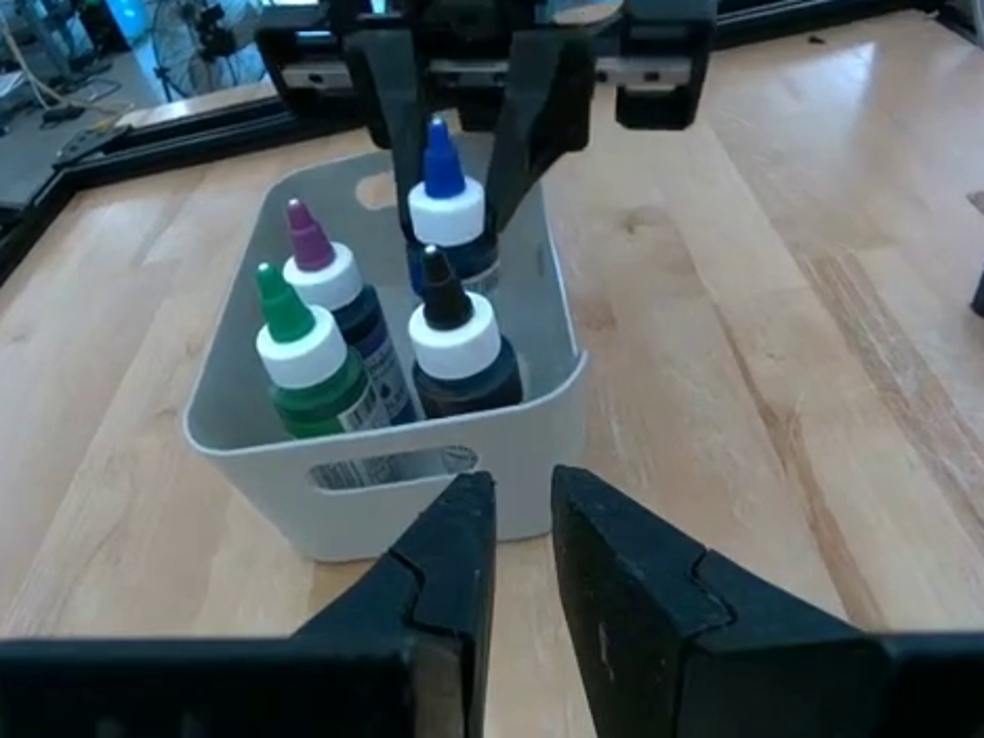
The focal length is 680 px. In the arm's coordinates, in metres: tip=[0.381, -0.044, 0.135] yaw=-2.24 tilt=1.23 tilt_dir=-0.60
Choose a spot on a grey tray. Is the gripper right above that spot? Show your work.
Grey tray: pixel (326, 469)
Where the gripper would land: below the picture
Error right in the picture ~ -0.068 m
Error up in the picture ~ 0.080 m
Picture right, in the arm's axes = (cos(yaw), sin(yaw)) = (cos(-2.24), sin(-2.24)) = (-0.620, -0.784)
Picture up, in the arm's axes = (-sin(yaw), cos(yaw)) = (0.784, -0.620)
Move = error right * picture right + error up * picture up = -0.068 * (-0.620, -0.784) + 0.080 * (0.784, -0.620) = (0.105, 0.004) m
New position = tip + move = (0.381, -0.044) + (0.105, 0.004) = (0.486, -0.040) m
Length of the move = sqrt(0.105**2 + 0.004**2) = 0.105 m
Lined up (within 0.02 m)? 0.105 >= 0.02, so no
